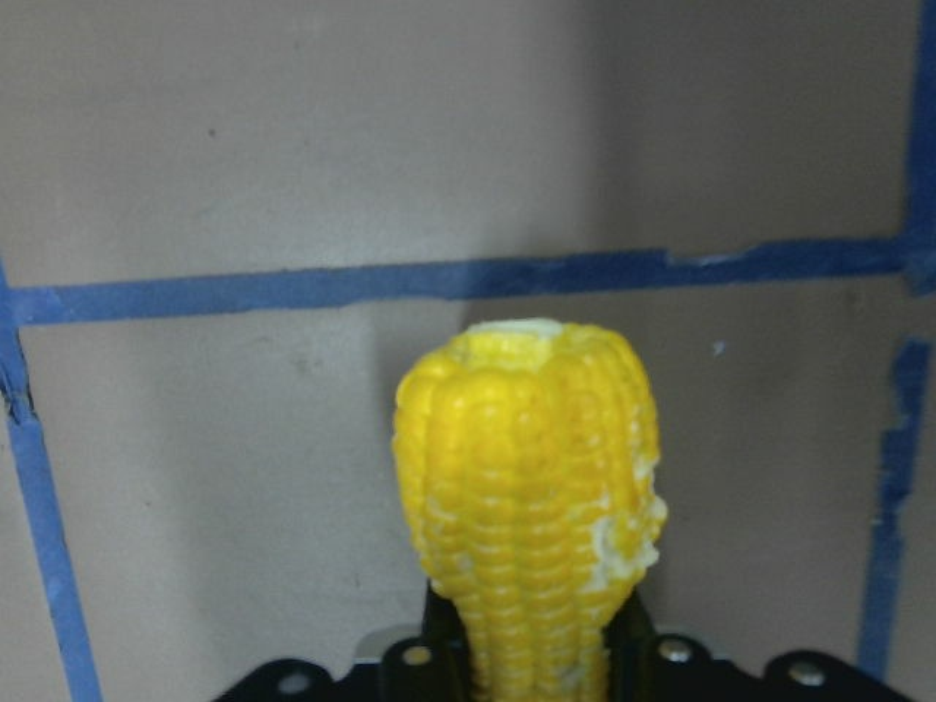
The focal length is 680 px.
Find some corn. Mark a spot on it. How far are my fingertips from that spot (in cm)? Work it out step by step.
Where the fingertips would meet: pixel (524, 596), depth ~ 16.0 cm
Corn: pixel (528, 454), depth ~ 12.1 cm
Forward = object depth - fingertip depth = 12.1 - 16.0 = -3.9 cm
Right of the fingertips ~ -0.2 cm
Down from the fingertips ~ -4.0 cm
Distance = sqrt(forward**2 + right**2 + down**2) = sqrt((-3.9)**2 + (-0.2)**2 + (-4.0)**2) = 5.6 cm
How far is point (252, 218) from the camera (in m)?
0.192
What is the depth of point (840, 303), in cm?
19.5
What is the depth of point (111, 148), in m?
0.188
